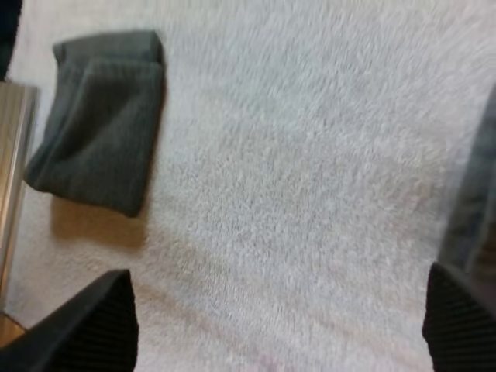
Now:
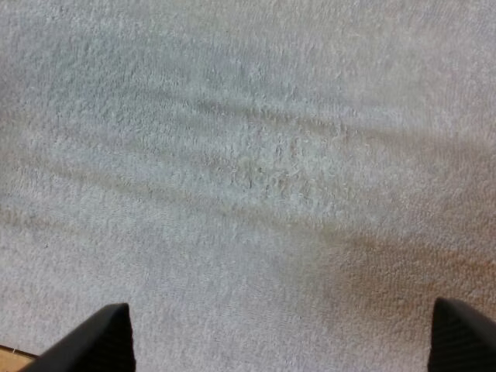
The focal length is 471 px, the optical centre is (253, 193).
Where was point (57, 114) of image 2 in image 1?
[320, 251]
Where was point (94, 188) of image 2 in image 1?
[364, 352]
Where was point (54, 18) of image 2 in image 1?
[318, 136]
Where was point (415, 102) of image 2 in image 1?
out of view
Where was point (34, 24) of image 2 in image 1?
[294, 142]
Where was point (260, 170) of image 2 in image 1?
out of view
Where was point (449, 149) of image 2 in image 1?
out of view
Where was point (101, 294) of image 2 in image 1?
out of view
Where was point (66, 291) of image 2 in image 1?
out of view
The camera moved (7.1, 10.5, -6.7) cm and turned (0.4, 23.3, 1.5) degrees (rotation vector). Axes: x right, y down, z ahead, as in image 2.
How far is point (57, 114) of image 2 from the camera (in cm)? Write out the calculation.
Same point in image 1: (320, 251)
Lens distortion: small
Corrected for the turn = (320, 251) rotated by (-0.4, -23.3, -1.5) degrees = (127, 257)
Disparity in y = 257 − 114 = 143 px
Pixels from centre = 257 − 193 = 64 px
Depth = (focal length × move down − pixels from centre × move ahead) ÷ disparity = (471 × 10.5 − 64 × (-6.7)) ÷ 143 = (4945.5 − (-428.8)) ÷ 143 = 5374.3 ÷ 143 = 37.6 cm
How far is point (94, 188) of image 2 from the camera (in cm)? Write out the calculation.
Same point in image 1: (364, 352)
Lens distortion: small
Corrected for the turn = (364, 352) rotated by (-0.4, -23.3, -1.5) degrees = (174, 353)
Disparity in y = 353 − 188 = 165 px
Pixels from centre = 353 − 193 = 160 px
Depth = (focal length × move down − pixels from centre × move ahead) ÷ disparity = (471 × 10.5 − 160 × (-6.7)) ÷ 165 = (4945.5 − (-1072)) ÷ 165 = 6017.5 ÷ 165 = 36.5 cm
